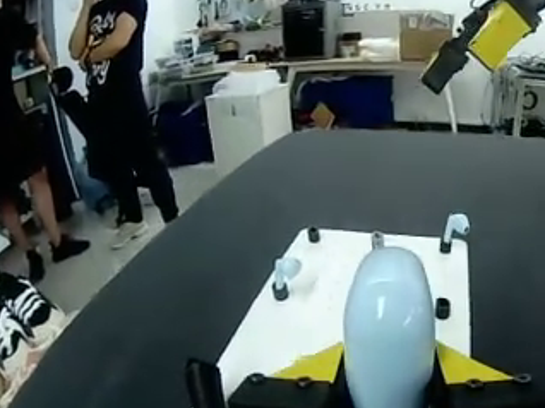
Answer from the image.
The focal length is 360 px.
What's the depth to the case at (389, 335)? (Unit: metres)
0.074 m
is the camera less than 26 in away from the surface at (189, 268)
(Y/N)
Y
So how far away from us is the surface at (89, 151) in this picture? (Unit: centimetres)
194.4 cm
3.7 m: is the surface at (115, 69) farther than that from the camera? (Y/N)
N
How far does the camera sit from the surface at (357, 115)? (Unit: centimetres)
262.6 cm
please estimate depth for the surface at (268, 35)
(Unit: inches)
122.1 in
